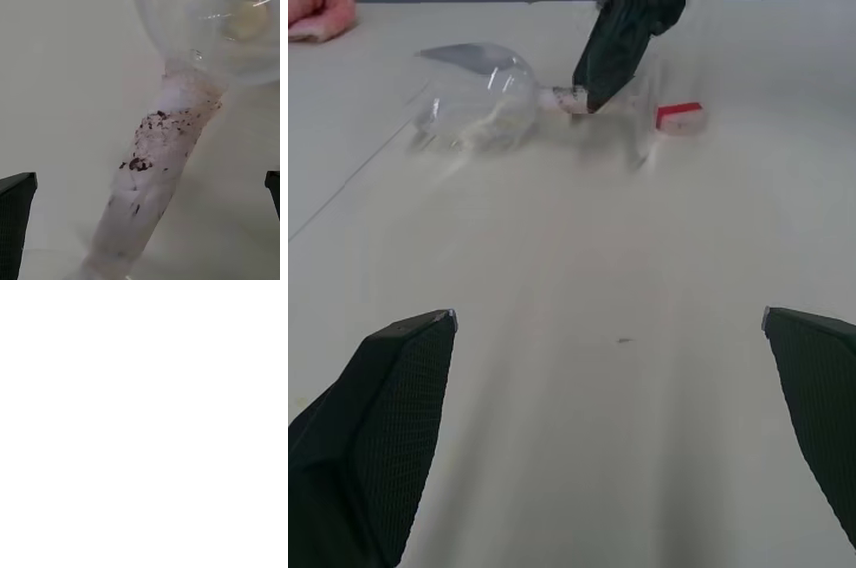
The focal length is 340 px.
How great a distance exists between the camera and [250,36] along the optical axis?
97 mm

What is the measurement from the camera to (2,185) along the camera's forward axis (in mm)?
83

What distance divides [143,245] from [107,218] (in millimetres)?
16

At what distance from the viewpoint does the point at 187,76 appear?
98mm

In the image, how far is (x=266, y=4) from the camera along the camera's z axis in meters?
0.096

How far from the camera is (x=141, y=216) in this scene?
0.099 m

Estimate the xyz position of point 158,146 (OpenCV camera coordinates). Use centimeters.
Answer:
(0.5, 0.2, 10.0)

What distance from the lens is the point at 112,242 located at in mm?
102

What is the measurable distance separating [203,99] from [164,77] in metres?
0.017

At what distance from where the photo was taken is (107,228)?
10.1cm

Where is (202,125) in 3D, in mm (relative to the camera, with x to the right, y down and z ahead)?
(18, -4, 101)

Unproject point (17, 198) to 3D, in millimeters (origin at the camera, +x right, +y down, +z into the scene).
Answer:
(-31, 15, 84)

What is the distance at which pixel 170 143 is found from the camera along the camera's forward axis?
0.100m

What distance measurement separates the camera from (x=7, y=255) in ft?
0.246
